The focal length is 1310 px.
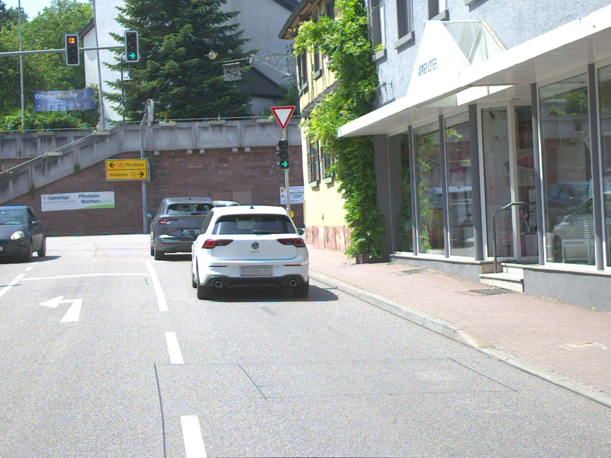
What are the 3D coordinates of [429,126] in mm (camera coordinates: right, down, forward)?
(2258, -1856, 23928)

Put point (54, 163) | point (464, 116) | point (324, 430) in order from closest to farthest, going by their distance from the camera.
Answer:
point (324, 430) → point (464, 116) → point (54, 163)

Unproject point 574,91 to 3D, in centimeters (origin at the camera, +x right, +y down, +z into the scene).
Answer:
(370, -188, 1796)

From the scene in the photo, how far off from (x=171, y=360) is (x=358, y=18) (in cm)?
1522

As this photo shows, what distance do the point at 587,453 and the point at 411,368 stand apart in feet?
13.7

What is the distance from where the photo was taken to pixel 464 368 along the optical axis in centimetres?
1206

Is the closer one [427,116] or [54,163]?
[427,116]

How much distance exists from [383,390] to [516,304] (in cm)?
628

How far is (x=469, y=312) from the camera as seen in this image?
52.9ft

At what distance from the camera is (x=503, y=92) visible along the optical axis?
1851 cm

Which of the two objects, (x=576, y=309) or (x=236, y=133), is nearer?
(x=576, y=309)

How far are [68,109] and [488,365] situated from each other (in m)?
60.3

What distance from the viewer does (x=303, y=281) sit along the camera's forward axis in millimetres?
19889

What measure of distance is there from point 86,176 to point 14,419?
54703mm

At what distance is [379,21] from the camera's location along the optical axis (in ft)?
86.8

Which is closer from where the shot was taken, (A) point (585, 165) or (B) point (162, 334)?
(B) point (162, 334)

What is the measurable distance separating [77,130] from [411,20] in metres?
43.8

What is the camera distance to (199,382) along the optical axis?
11.2 metres

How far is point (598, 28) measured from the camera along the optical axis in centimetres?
1261

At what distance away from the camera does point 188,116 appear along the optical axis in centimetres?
6930

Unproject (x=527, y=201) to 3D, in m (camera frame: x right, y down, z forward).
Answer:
(3.39, -0.41, 19.96)

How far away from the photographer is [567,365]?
1164 centimetres

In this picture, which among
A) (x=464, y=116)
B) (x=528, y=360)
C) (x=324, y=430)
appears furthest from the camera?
(x=464, y=116)
